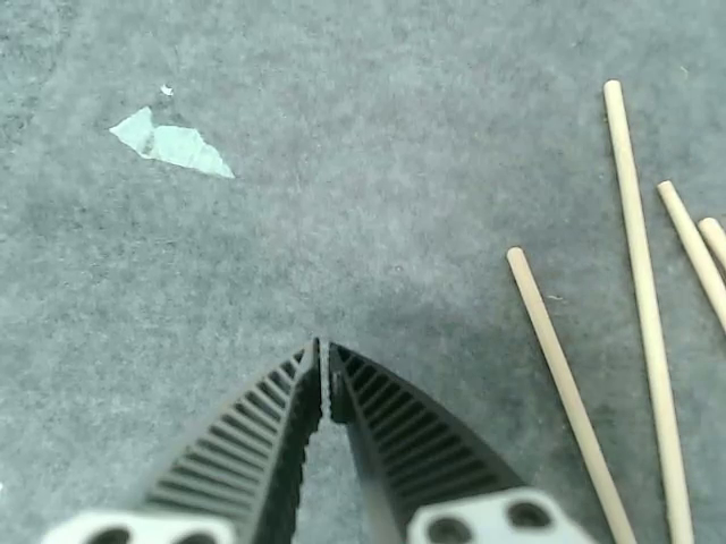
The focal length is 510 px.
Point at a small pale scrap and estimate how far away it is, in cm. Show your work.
Location: (171, 143)
Opposite edges: (122, 121), (232, 173)
Size in pixels = sqrt((232 - 122)^2 + (173 - 121)^2) = 122 px
Real size ≈ 4.0 cm
Depth = focal length * real size / size in pixels = 510 * 4.0 / 122 = 16.7 cm
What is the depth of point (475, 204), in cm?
16.6
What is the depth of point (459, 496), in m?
0.081
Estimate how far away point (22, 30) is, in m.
0.171
